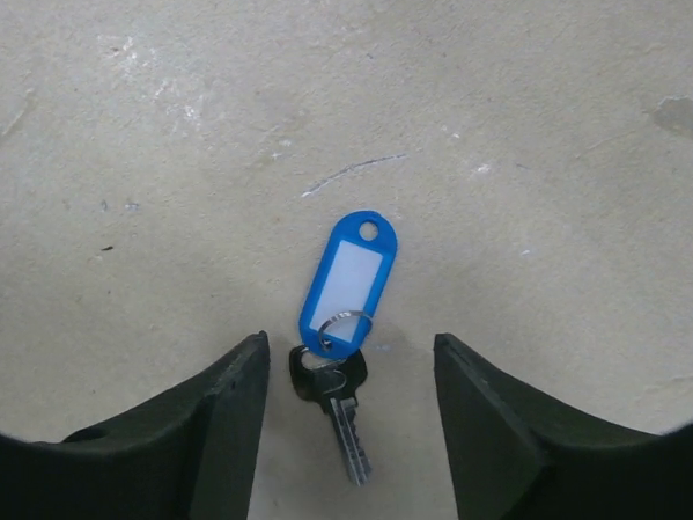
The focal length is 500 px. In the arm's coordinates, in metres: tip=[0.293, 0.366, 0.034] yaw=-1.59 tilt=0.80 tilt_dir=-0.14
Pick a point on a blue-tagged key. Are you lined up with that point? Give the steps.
Blue-tagged key: at (361, 248)
Spot straight below the gripper: (347, 329)
Gap right in the image: about 0.004 m
Gap up in the image: about 0.026 m
Image right, in the arm's axes = (cos(yaw), sin(yaw)) = (cos(-1.59), sin(-1.59)) = (-0.019, -1.000)
Image up, in the arm's axes = (-sin(yaw), cos(yaw)) = (1.000, -0.019)
Move = gap right * image right + gap up * image up = 0.004 * (-0.019, -1.000) + 0.026 * (1.000, -0.019) = (0.026, -0.004) m
Target = tip + move = (0.293, 0.366) + (0.026, -0.004) = (0.319, 0.362) m
Length of the move = sqrt(0.026^2 + (-0.004)^2) = 0.026 m
Lined up (within 0.02 m)? 0.026 >= 0.02, so no
